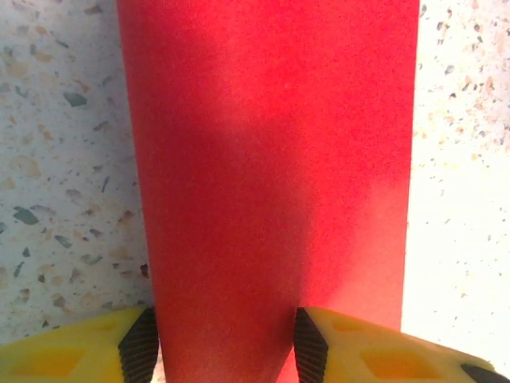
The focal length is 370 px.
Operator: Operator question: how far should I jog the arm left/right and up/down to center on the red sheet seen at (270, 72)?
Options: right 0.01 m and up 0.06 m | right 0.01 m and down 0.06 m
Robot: right 0.01 m and up 0.06 m
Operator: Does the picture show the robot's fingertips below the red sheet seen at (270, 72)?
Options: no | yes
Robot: yes
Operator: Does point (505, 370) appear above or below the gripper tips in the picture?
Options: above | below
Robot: below
